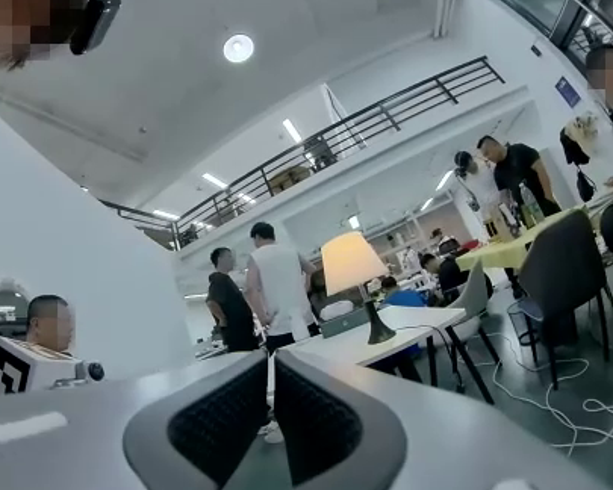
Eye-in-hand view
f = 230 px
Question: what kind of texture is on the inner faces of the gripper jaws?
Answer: the inner faces are black with a bumpy, grid-like texture.

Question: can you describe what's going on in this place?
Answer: it's a tall, bright indoor workspace with a railed upper level and several people standing or sitting around. there are tables and chairs, a glowing lamp, and loose cables on the floor. a gripper's dark jaws poke into the view from the bottom.

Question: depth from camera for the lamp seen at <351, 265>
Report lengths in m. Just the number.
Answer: 0.68

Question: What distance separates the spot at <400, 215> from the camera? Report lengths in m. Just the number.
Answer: 3.57

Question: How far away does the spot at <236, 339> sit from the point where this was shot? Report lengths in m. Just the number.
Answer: 1.73

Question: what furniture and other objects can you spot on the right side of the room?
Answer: there's a table with a yellowish cover, a dark chair, a lighter chair, a bottle, some white cables on the floor and things hanging on the wall.

